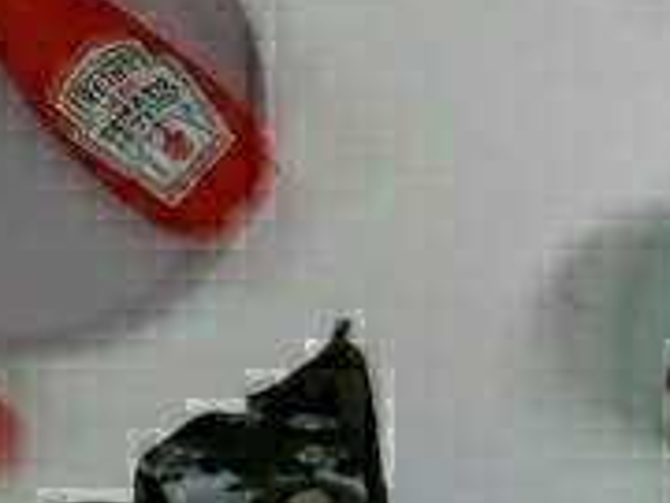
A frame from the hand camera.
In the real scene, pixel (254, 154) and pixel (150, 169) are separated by 5.1 cm, point to point.
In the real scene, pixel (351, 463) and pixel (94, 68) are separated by 43.8 cm, point to point.
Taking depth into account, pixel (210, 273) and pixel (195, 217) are 5.5 cm apart.
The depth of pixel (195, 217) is 55.1 cm.
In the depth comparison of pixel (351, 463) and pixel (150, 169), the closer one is pixel (351, 463).
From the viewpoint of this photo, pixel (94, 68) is 53.2 cm away.
